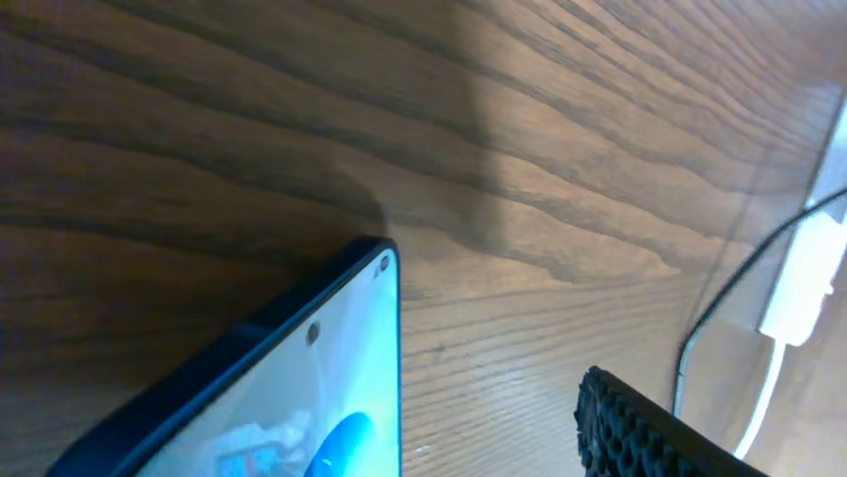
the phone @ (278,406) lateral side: Left
